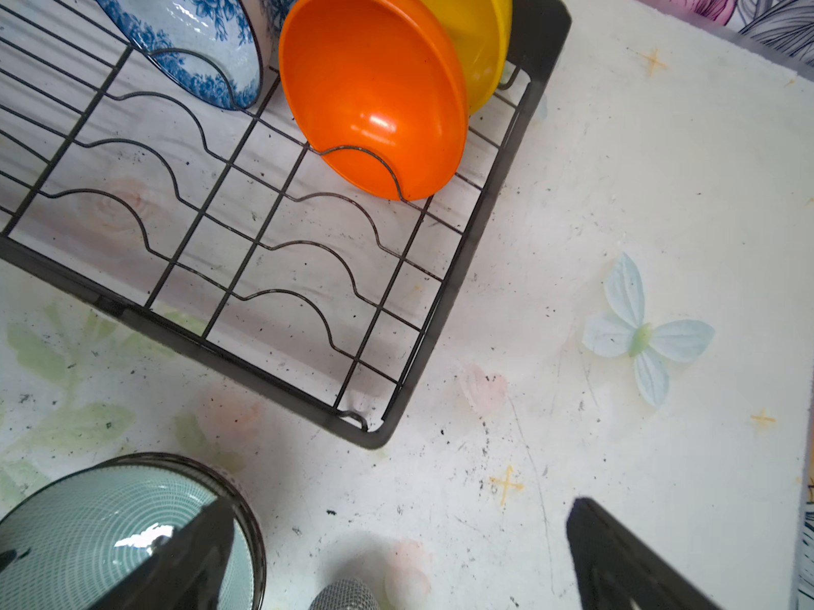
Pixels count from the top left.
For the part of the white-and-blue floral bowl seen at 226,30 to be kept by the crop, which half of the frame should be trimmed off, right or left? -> Right
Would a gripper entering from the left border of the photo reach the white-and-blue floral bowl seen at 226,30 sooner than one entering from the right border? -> Yes
